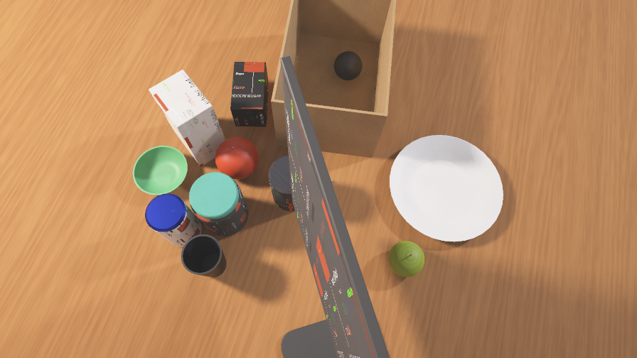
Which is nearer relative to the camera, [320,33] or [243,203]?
[243,203]

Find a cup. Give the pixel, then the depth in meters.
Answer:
[203, 256], 0.750 meters

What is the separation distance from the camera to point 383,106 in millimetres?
727

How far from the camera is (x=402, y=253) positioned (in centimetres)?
72.0

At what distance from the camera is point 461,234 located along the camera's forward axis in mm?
777

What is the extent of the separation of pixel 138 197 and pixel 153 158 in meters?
0.083

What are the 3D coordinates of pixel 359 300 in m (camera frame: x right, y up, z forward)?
(0.026, -0.077, 0.260)

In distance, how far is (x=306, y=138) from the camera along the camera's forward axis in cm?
30.2

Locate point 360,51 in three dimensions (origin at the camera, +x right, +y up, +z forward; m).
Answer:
(0.098, 0.296, 0.947)

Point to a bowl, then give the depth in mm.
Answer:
(160, 170), 821 mm

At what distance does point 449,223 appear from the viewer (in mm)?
796

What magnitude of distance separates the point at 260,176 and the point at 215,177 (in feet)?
0.481

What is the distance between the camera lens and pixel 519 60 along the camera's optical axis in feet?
3.135

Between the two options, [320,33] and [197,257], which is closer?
[197,257]

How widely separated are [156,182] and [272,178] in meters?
0.263

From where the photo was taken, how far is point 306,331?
712 millimetres

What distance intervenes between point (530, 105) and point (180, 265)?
0.813 meters

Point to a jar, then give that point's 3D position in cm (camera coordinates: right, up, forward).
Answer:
(219, 204), at (-16.4, -4.2, 67.4)

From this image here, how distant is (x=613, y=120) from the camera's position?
0.904 m

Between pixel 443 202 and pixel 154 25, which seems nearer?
pixel 443 202

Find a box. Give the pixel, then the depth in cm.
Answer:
(190,116), 68.4 cm
